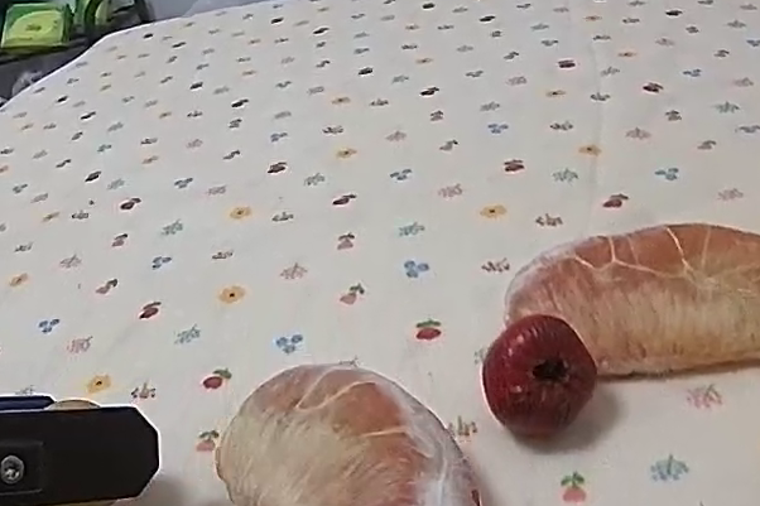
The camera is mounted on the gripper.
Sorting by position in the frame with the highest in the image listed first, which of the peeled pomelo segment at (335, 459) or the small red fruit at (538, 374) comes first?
the small red fruit

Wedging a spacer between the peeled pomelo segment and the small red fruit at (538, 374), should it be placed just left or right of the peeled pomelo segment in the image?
right

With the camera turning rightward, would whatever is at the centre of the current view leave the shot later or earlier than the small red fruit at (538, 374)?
earlier

